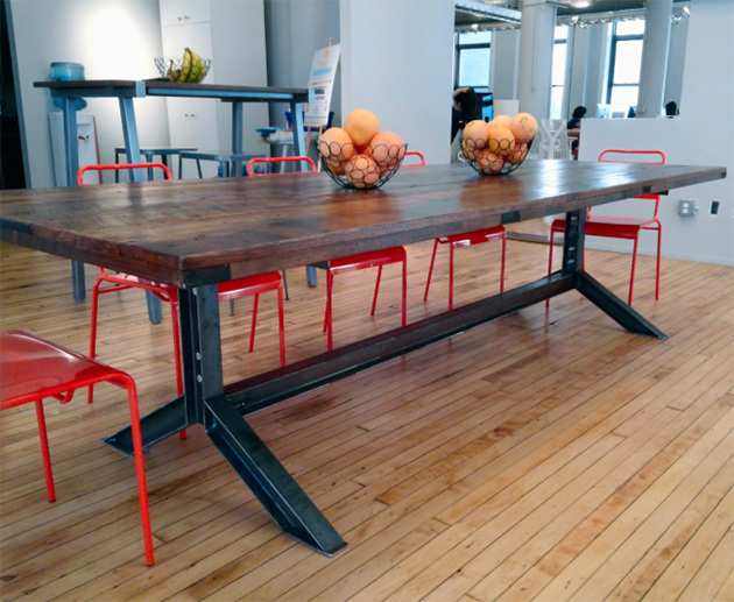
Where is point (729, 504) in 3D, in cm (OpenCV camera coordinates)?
(94, 53, 174)

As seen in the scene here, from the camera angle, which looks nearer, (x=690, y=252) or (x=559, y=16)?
(x=690, y=252)

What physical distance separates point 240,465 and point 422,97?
198 inches

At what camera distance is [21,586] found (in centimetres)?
141

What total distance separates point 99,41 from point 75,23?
0.95 ft

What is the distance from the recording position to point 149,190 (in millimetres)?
1930

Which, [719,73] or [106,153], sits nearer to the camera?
[719,73]

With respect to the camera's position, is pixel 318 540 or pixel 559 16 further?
pixel 559 16

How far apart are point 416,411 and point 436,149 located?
173 inches

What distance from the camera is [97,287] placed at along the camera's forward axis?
2303mm

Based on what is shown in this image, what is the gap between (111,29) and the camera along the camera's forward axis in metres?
7.21

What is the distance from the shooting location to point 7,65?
7129 mm

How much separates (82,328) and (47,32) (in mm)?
4883

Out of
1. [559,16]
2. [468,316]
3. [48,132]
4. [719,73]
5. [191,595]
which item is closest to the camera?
[191,595]

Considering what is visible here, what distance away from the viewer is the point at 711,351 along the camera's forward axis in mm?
2914

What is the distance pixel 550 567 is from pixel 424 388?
1078 millimetres

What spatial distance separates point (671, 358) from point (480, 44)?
14.9m

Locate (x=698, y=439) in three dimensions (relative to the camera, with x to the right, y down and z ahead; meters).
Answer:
(1.03, 0.43, 2.10)

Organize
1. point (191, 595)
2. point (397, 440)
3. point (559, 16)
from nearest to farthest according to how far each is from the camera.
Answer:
1. point (191, 595)
2. point (397, 440)
3. point (559, 16)

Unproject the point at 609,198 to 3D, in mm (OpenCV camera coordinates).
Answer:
(798, -337, 2213)

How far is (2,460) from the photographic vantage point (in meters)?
1.97

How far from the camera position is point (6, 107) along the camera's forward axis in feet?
23.6

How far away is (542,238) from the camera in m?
5.41
